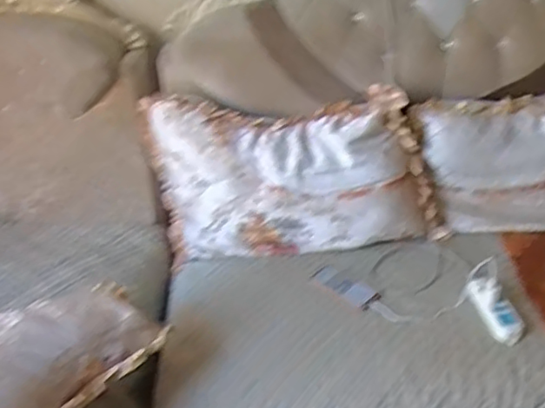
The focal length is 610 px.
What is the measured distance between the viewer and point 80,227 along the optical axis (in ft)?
5.68

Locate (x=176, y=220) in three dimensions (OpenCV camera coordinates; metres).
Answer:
(-0.266, 0.047, 1.682)

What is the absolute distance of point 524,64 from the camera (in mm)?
1504

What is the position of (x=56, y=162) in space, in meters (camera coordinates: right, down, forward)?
(-0.617, -0.118, 1.721)

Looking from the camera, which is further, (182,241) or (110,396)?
(182,241)

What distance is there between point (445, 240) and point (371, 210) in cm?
22.3

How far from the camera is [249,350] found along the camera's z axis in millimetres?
1275

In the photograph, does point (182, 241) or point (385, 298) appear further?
point (182, 241)

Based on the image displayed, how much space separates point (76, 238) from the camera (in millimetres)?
1693

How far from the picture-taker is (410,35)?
58.26 inches

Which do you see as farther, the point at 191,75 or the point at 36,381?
the point at 191,75

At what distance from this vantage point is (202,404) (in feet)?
4.01

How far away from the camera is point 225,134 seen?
154.5 centimetres

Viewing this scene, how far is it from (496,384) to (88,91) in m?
1.24

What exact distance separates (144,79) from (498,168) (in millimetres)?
962

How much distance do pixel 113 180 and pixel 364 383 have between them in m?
0.94

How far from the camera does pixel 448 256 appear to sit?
1481 millimetres

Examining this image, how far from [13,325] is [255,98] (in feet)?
2.92

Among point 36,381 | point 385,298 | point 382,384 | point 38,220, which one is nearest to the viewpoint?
point 36,381

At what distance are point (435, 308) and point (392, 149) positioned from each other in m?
0.40

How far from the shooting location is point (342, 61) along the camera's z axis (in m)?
1.51

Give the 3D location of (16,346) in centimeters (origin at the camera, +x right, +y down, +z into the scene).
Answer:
(-46.2, 25.8, 109.0)

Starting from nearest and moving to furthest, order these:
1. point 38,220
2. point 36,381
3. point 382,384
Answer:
point 36,381
point 382,384
point 38,220
